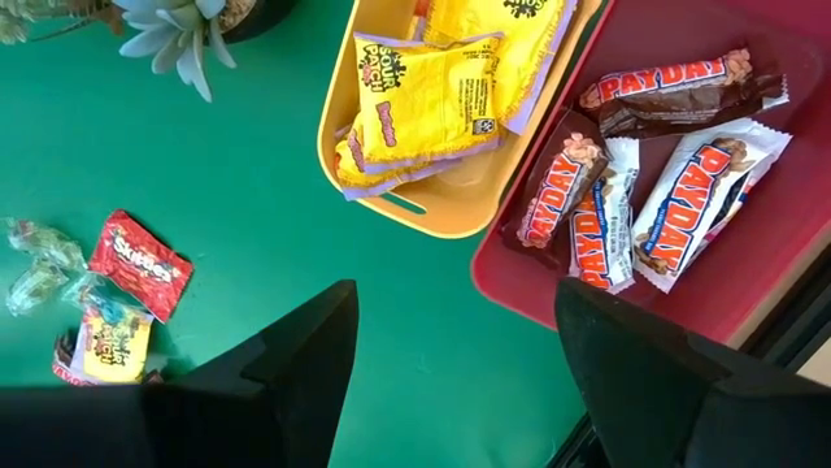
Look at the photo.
What's the camera depth reading for the red packet at [134, 259]?

Around 36.2 centimeters

What would you say the width of the red packet at [134, 259] is?

Around 8.7 centimeters

